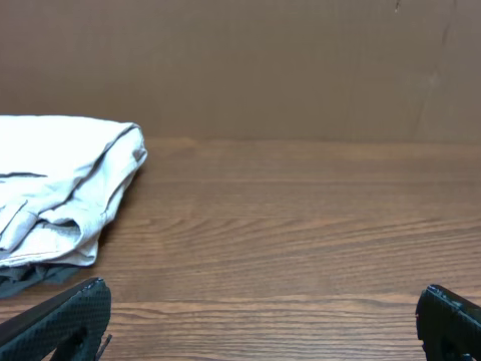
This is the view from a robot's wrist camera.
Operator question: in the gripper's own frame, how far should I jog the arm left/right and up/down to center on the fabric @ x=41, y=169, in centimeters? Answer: left 24.5, then down 7.2
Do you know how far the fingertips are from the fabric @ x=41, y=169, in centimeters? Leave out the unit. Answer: 35.7
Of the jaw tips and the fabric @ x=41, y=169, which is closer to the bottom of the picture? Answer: the jaw tips
